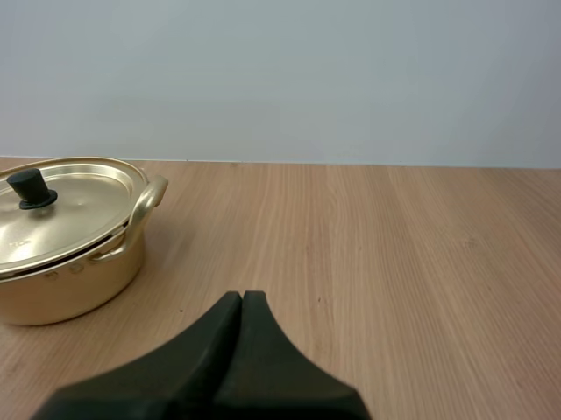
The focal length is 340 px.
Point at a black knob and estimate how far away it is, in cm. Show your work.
Position in the image: (28, 183)
Edge pixels: (24, 170), (41, 206)
Apparent size = sqrt((41 - 24)**2 + (206 - 170)**2) = 40 px
Physical size ~ 3.0 cm
Distance from the camera = focal length * physical size / apparent size = 340 * 3.0 / 40 = 25.5 cm
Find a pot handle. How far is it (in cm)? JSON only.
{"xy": [151, 197], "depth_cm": 24.6}
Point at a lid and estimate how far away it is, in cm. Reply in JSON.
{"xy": [86, 200], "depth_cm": 27.4}
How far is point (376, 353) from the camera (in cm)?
23.8
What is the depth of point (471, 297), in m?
0.279
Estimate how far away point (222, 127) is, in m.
0.468
